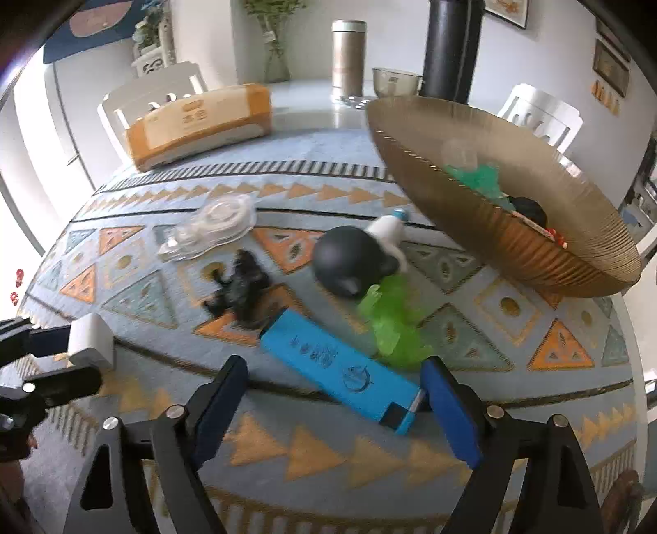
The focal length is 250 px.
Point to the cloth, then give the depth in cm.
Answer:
(287, 443), 9.7 cm

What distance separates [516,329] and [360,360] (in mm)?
107

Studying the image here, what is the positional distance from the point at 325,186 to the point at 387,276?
0.124 metres

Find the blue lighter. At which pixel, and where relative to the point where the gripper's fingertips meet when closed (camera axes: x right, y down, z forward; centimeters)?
(340, 369), offset (0.3, -0.3, -2.4)

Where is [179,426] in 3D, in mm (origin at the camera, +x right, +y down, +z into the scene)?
(-49, 43, 62)

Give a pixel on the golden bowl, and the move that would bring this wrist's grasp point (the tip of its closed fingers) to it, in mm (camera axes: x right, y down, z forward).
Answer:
(513, 242), offset (78, -58, -41)

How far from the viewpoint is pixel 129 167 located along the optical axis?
272 mm

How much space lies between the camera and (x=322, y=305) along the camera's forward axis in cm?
13.8

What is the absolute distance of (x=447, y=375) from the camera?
9.1 centimetres

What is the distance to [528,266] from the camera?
0.096 m

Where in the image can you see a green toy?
(393,324)

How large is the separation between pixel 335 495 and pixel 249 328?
0.093 meters

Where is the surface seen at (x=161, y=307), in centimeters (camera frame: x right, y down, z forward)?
(-10.8, 1.0, 13.5)

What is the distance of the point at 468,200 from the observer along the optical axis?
8.9 cm

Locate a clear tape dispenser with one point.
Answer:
(214, 229)

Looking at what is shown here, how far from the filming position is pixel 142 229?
180 mm

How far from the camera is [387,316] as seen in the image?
0.111 meters

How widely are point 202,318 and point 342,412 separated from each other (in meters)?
0.092

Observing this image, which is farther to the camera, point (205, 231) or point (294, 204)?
point (294, 204)

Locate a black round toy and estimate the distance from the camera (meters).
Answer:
[352, 263], 0.116 meters

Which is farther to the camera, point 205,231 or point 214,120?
point 214,120

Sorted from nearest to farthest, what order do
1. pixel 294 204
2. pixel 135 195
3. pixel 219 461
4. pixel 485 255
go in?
pixel 219 461 < pixel 485 255 < pixel 294 204 < pixel 135 195

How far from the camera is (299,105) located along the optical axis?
38.2 cm
